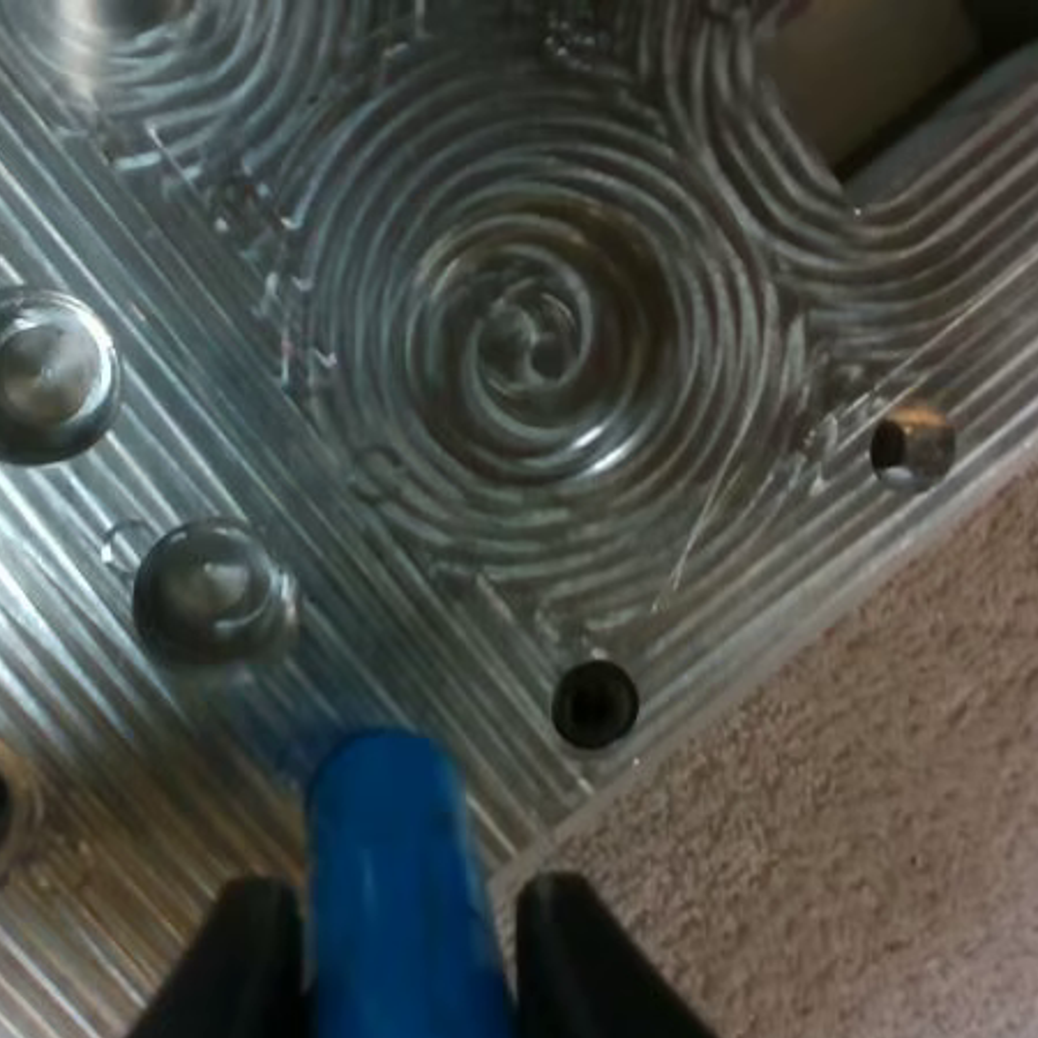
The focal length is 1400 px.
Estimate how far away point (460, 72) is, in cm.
14.9
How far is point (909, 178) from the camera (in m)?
0.16
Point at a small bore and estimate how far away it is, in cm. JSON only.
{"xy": [598, 702], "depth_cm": 16.3}
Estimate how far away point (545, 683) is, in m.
0.16
